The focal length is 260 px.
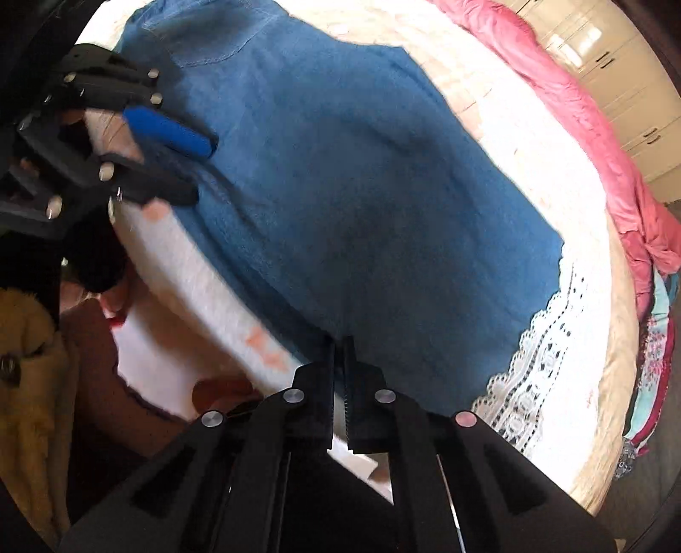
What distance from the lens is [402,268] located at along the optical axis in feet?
0.436

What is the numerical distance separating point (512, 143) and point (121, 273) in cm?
66.8

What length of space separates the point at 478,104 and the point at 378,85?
7.31 inches

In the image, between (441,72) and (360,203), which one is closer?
(360,203)

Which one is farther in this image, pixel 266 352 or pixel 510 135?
pixel 510 135

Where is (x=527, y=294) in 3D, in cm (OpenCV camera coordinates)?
(12.7, 0.9, 14.2)

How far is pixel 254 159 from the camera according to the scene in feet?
0.420

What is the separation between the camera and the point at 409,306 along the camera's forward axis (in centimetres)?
13.2

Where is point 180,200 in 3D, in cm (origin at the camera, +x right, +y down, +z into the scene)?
(-7.9, -4.0, 10.8)

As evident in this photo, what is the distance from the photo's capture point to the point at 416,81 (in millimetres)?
150

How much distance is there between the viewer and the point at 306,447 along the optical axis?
64 millimetres

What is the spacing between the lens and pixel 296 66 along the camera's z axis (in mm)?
131

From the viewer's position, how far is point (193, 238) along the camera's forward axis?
0.408ft

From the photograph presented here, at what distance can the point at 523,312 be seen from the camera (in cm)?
14.1

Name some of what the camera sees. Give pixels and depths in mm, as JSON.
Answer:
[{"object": "pants", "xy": [362, 192], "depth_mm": 133}]

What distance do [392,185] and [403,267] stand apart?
47 mm

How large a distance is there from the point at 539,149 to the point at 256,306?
41.8 cm
